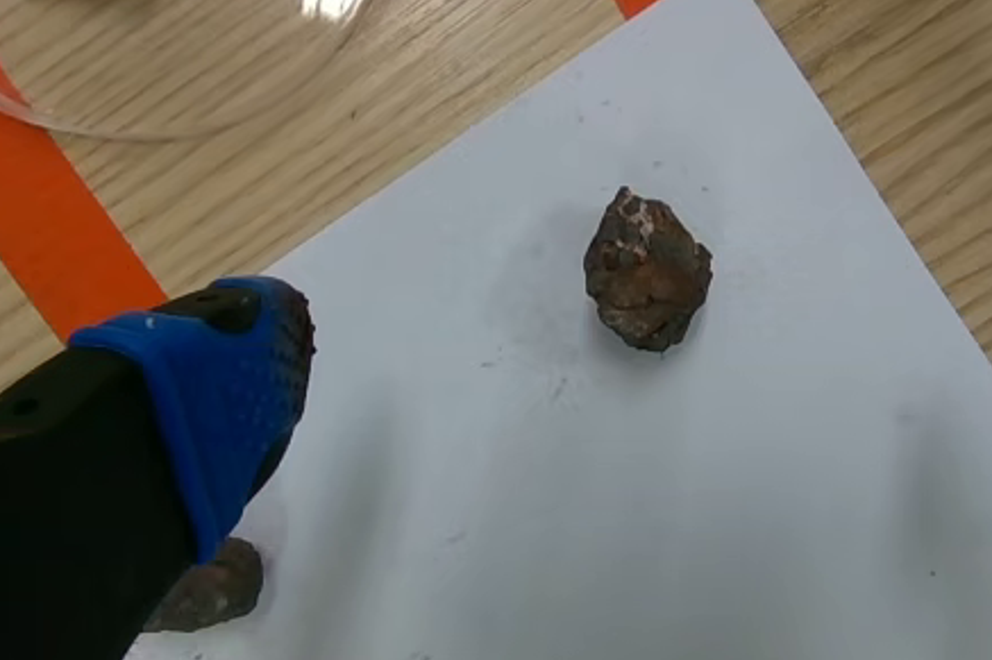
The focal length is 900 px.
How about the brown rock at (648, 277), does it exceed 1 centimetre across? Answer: yes
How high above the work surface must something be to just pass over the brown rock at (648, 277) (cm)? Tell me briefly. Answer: Its top is 2.1 centimetres up.
